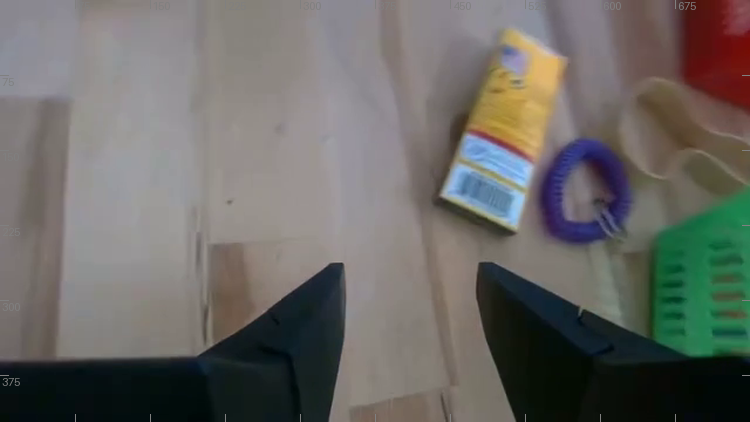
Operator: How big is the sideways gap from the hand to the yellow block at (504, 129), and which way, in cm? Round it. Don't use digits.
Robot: Four centimetres to the right
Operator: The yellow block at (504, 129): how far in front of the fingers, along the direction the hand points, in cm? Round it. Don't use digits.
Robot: Seven centimetres
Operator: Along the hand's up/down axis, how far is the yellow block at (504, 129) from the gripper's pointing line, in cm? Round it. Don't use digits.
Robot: Three centimetres up
